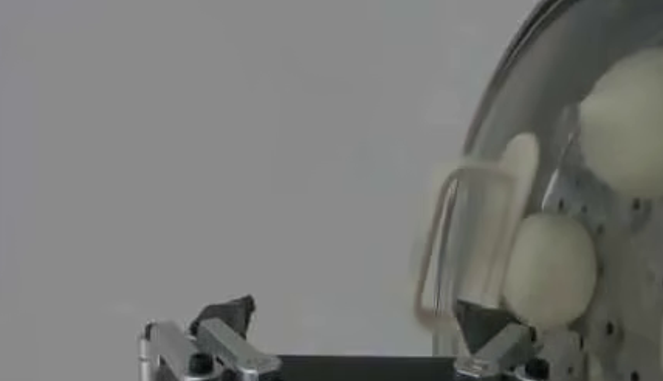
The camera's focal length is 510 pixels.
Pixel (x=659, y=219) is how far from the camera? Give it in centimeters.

About 26.6cm from the camera.

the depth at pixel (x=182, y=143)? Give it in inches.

Somewhere near 19.9in.

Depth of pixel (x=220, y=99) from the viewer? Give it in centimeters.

Maybe 50.4cm.

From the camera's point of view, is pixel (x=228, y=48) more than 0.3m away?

yep

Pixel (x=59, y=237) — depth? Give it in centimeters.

The depth is 50.6cm.

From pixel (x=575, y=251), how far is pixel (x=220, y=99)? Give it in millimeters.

Approximately 351mm.

